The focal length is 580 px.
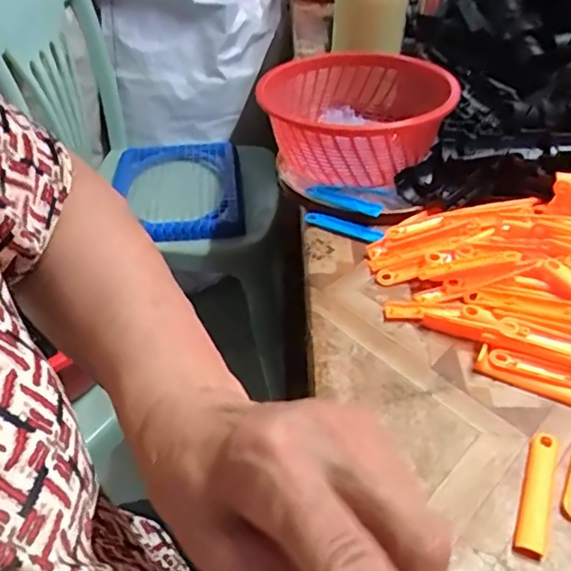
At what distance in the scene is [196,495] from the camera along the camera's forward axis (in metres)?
0.197

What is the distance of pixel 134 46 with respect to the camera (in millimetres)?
1183

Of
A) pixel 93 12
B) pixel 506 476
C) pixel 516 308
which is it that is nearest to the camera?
pixel 506 476

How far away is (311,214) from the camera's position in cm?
51.9

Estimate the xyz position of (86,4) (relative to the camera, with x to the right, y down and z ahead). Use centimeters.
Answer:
(-38.2, -53.9, 110.8)

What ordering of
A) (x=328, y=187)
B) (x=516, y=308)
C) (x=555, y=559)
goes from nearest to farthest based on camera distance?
1. (x=555, y=559)
2. (x=516, y=308)
3. (x=328, y=187)

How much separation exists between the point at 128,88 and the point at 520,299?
42.64 inches

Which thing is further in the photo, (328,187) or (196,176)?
(196,176)

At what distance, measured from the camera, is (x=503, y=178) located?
513mm

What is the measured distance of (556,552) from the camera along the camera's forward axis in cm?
29.2

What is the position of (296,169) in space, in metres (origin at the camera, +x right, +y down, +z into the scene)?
(0.011, -0.112, 0.560)

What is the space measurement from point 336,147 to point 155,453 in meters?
0.344

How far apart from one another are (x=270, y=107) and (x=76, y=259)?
10.50 inches

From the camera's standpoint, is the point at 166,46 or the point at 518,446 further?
the point at 166,46

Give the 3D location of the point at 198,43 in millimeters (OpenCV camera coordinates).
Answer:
(-181, -503, 1203)

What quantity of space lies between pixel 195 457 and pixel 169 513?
2.3 cm

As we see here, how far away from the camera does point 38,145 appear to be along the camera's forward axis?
1.046ft

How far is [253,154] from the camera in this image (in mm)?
1260

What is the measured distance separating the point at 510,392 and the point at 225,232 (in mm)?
741

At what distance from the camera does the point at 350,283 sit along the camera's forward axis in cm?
45.7

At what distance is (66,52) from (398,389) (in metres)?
0.943

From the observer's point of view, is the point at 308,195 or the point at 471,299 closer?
the point at 471,299

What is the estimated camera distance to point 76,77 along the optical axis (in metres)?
1.058
